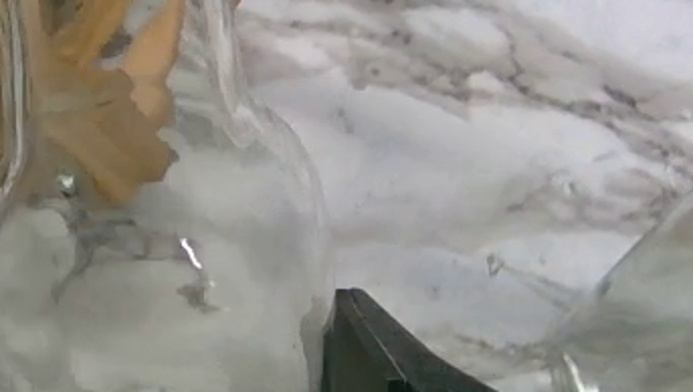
**Question:** Which of the spot at pixel (449, 209) or the spot at pixel (199, 1) is the shorter distance from the camera?
**Answer:** The spot at pixel (199, 1).

**Question:** Where along the depth axis is the spot at pixel (35, 192), counting from the camera? No need to be exact. Don't use digits.
**Answer:** Ten centimetres.

**Question:** Quick one: depth of the spot at pixel (33, 247)? No need to be exact. Don't use digits.
**Answer:** Eleven centimetres.

